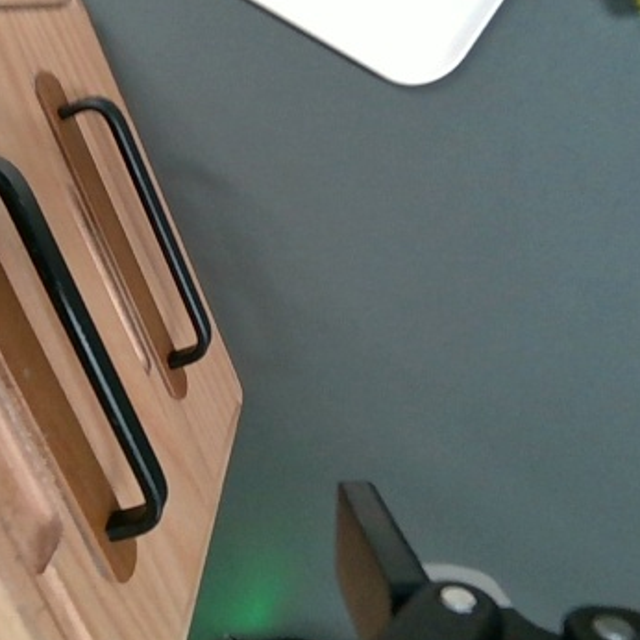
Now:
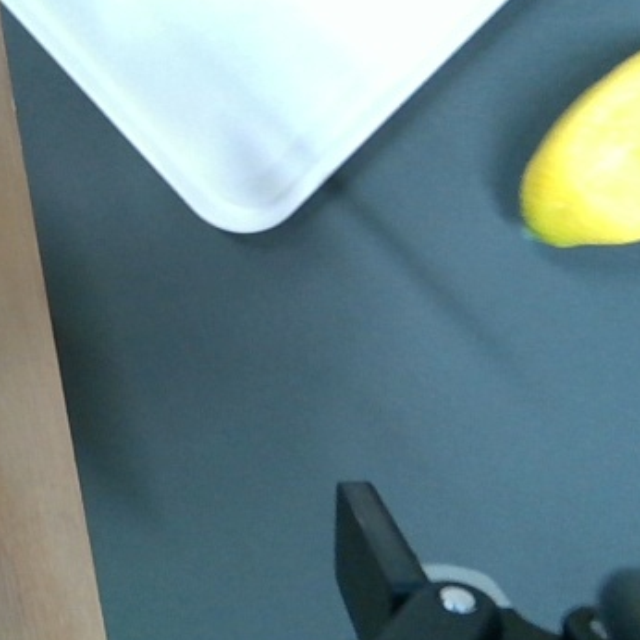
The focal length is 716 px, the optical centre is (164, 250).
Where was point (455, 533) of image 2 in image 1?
[617, 250]
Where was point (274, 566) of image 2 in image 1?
[484, 329]
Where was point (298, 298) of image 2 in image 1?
[471, 118]
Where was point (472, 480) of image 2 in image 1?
[622, 207]
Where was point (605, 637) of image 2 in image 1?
on the gripper
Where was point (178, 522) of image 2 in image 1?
[400, 326]
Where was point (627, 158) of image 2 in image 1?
out of view
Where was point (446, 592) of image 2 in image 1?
on the gripper
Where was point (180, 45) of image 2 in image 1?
out of view
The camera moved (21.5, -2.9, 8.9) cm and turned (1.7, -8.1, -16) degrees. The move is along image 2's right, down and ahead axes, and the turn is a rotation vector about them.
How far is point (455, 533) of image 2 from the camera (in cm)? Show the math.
In image 1: (617, 250)
Lens distortion: small
With the camera's turn undone = (617, 250) rotated by (-1.7, 8.1, 16) degrees = (751, 426)
Parallax in x = 751 - 455 = 296 px
Pixels from centre = 751 - 164 = 587 px
Depth = (focal length * move right - pixels from centre * move ahead) / parallax = (716 * 21.5 - 587 * 8.9) / 296 = (15394 - 5224.3) / 296 = 10169.7 / 296 = 34.4 cm
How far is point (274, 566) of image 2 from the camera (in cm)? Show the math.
In image 1: (484, 329)
Lens distortion: small
With the camera's turn undone = (484, 329) rotated by (-1.7, 8.1, 16) degrees = (574, 464)
Parallax in x = 574 - 274 = 300 px
Pixels from centre = 574 - 164 = 410 px
Depth = (focal length * move right - pixels from centre * move ahead) / parallax = (716 * 21.5 - 410 * 8.9) / 300 = (15394 - 3649) / 300 = 11745 / 300 = 39.1 cm
